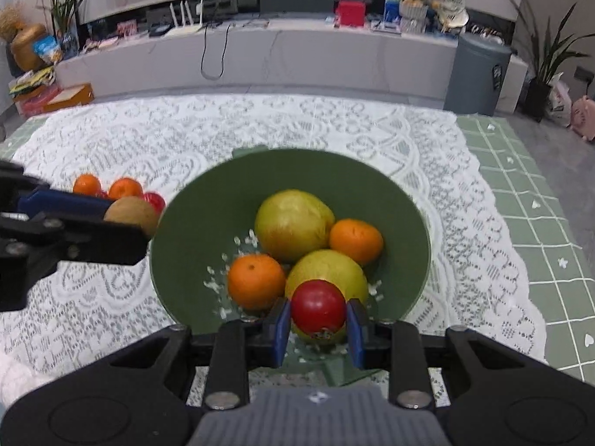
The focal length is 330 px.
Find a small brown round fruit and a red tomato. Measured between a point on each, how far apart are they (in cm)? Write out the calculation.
Small brown round fruit: pixel (136, 211), depth ≈ 13.2 cm
Red tomato: pixel (318, 304), depth ≈ 14.3 cm
Gap across the image ≈ 9.2 cm
Depth gap = 14.3 - 13.2 = 1.1 cm
Total distance = √(gap across the image² + depth gap²) = √(9.2² + 1.1²) = 9.3 cm
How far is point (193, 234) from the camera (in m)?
0.26
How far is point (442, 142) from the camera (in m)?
0.46
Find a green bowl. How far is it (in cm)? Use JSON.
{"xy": [211, 215], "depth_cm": 27.6}
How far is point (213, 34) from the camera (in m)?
1.33
